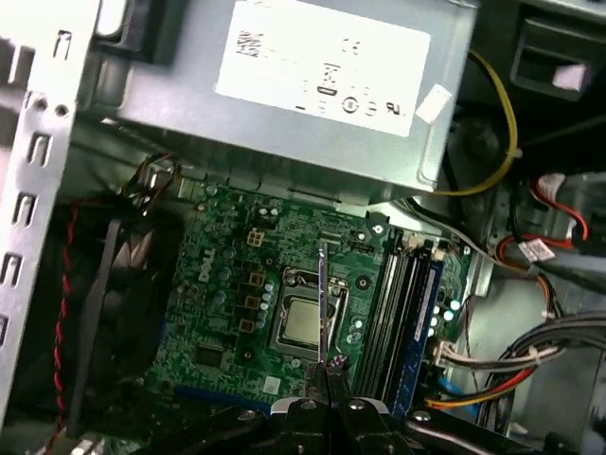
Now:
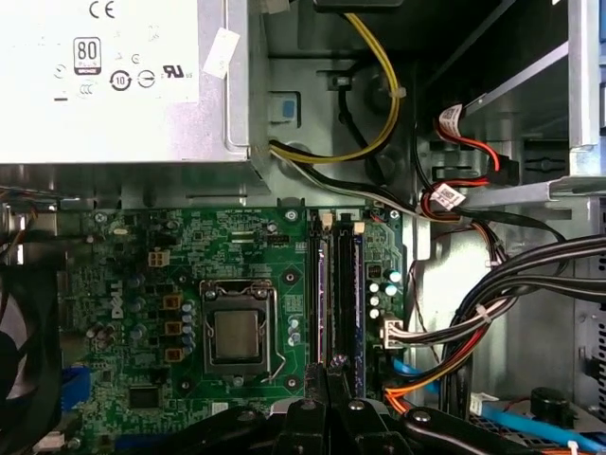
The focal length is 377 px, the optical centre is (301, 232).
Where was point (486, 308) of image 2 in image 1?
[538, 351]
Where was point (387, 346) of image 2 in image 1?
[437, 363]
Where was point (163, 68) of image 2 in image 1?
[385, 104]
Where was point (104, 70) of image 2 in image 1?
[339, 94]
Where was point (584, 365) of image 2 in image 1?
[594, 422]
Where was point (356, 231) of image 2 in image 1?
[434, 258]
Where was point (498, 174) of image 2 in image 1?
[584, 243]
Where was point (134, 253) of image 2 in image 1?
[232, 228]
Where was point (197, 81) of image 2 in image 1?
[410, 120]
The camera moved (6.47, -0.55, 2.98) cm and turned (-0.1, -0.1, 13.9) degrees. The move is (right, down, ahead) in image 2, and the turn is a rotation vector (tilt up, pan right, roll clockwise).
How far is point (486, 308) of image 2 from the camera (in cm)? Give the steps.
In image 1: (538, 351)
Lens distortion: small
Without the rotation = (538, 351) rotated by (0.1, 0.1, -13.9) degrees = (560, 290)
Parallax in x = 560 − 486 = 74 px
Pixels from centre = 560 − 301 = 259 px
Depth = (focal length × move right − pixels from centre × move ahead) ÷ parallax = (377 × 6.47 − 259 × 2.98) ÷ 74 = (2439.19 − 771.82) ÷ 74 = 1667.37 ÷ 74 = 22.5 cm
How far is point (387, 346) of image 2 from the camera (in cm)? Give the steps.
In image 1: (437, 363)
Lens distortion: small
Without the rotation = (437, 363) rotated by (0.1, 0.1, -13.9) degrees = (465, 326)
Parallax in x = 465 − 387 = 78 px
Pixels from centre = 465 − 301 = 164 px
Depth = (focal length × move right − pixels from centre × move ahead) ÷ parallax = (377 × 6.47 − 164 × 2.98) ÷ 78 = (2439.19 − 488.72) ÷ 78 = 1950.47 ÷ 78 = 25.0 cm
